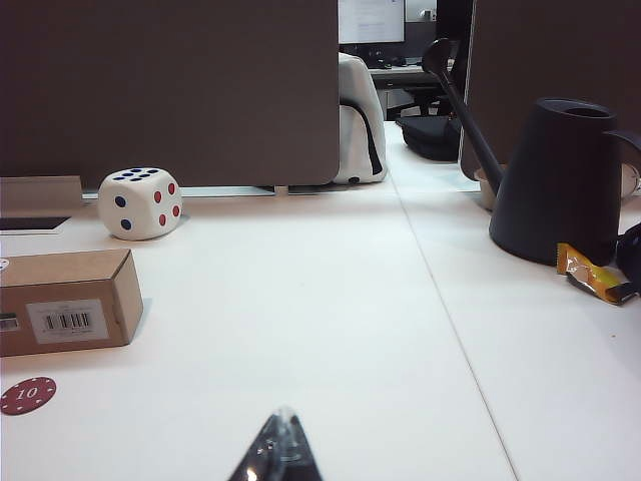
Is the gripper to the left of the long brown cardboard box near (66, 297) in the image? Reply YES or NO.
NO.
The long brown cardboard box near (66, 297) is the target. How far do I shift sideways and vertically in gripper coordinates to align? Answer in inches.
Move 8.4 inches left and 6.3 inches down.
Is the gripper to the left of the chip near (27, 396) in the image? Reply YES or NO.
NO.
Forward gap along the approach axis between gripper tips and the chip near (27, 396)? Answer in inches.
Close to 6.6 inches.
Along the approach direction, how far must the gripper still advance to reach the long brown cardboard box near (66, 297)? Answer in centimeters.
23.5 centimeters ahead.
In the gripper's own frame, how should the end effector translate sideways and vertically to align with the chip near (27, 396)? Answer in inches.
The gripper should go 8.8 inches left and 8.0 inches down.
